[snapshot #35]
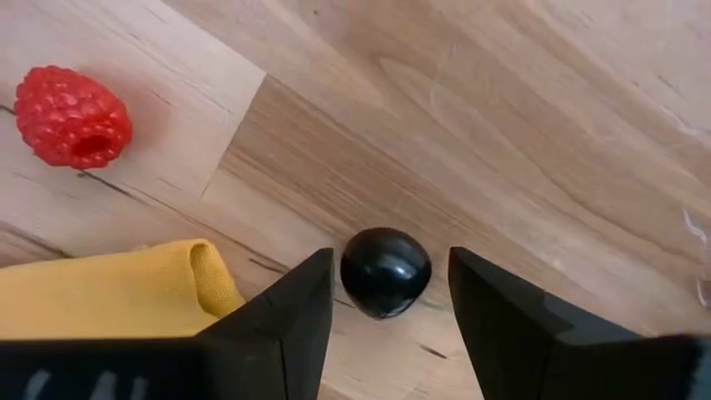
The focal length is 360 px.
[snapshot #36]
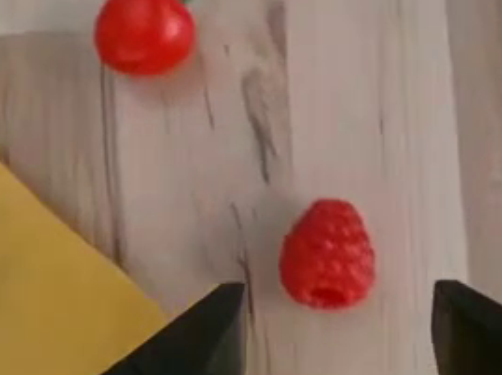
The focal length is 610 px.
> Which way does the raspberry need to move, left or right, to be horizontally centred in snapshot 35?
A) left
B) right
B
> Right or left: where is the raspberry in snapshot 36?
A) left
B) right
B
